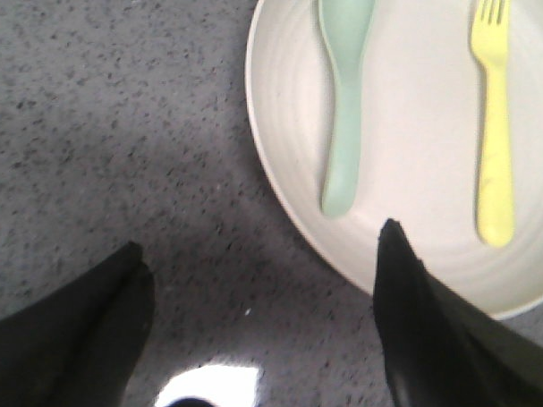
### Quick one: depth of the spot at pixel [170, 170]? Round it.
22 centimeters.

### Quick check: how far is the spot at pixel [459, 42] from the spot at pixel [170, 170]? Round it.
19 centimeters.

### Find the depth of the spot at pixel [356, 97]. Round it.
24 centimeters.

